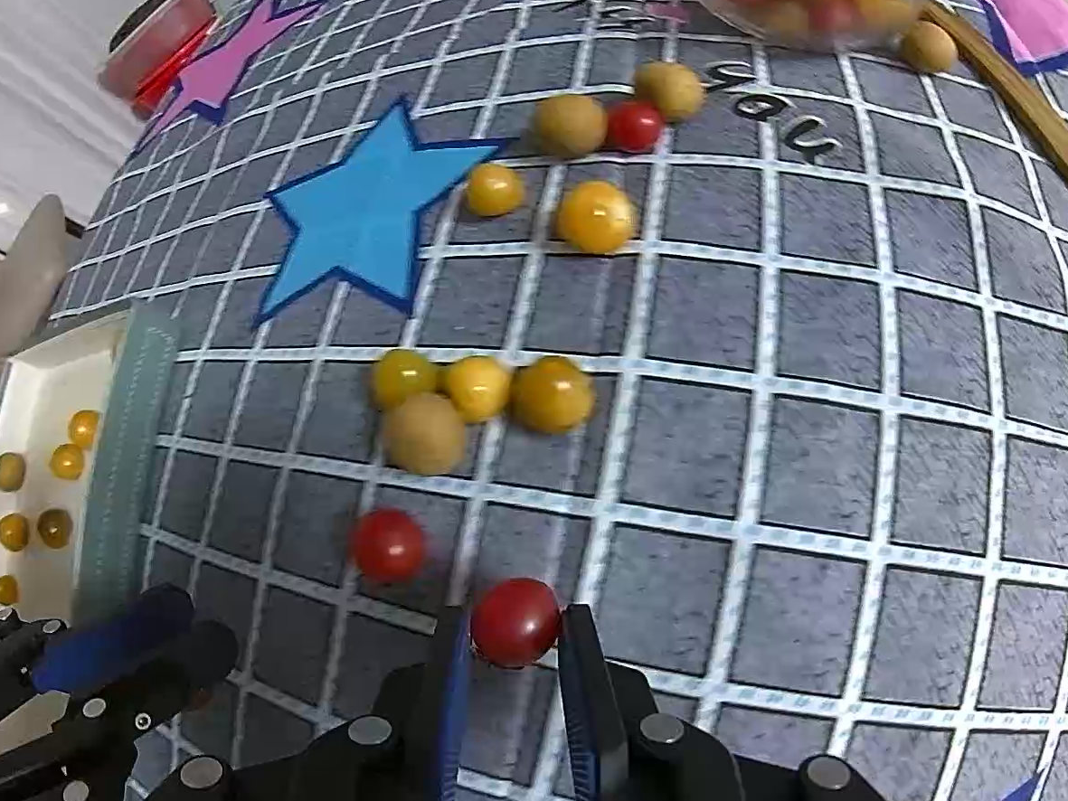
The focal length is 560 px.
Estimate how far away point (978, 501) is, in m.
0.117
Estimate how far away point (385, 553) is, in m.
0.155
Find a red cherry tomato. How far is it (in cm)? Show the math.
Position in the image: (516, 619)
Opposite edges: (515, 578), (515, 667)
Span in pixels = 667 - 578 = 89 px
Real span ≈ 2.0 cm
Distance = focal length · real span / span in pixels = 560 · 2.0 / 89 = 12.6 cm
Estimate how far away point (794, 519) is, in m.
0.136
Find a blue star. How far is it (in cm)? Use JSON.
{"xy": [355, 212], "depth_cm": 21.5}
